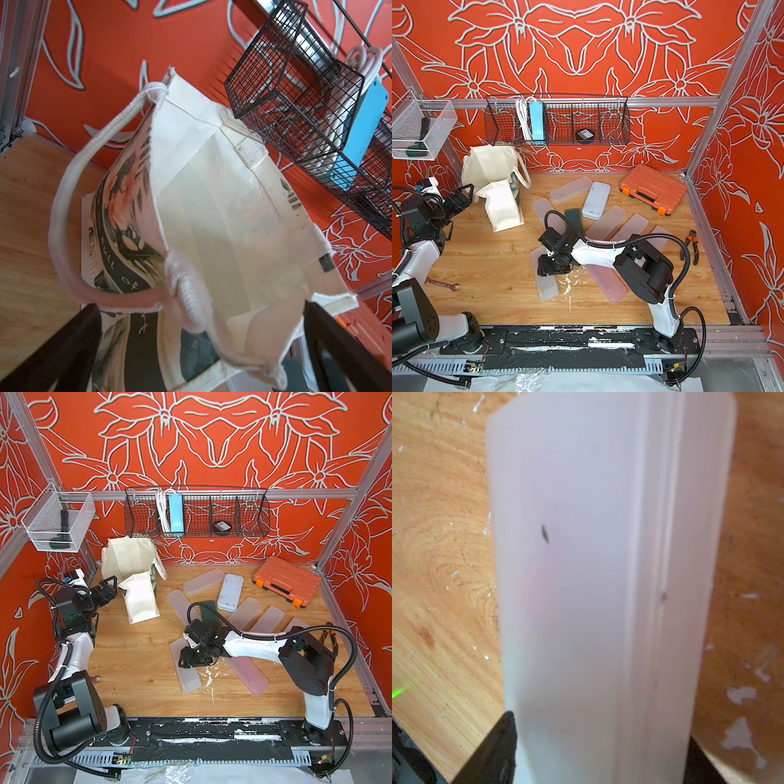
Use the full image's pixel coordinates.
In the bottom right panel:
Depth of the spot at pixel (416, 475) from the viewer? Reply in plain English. Depth: 14.3cm.
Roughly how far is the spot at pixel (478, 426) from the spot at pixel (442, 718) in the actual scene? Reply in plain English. Estimated: 18.9cm.
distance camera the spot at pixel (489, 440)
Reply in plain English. It's roughly 10.9cm from the lens.
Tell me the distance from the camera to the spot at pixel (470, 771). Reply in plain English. About 7.0cm.
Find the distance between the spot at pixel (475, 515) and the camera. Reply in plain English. Somewhere near 12.7cm.
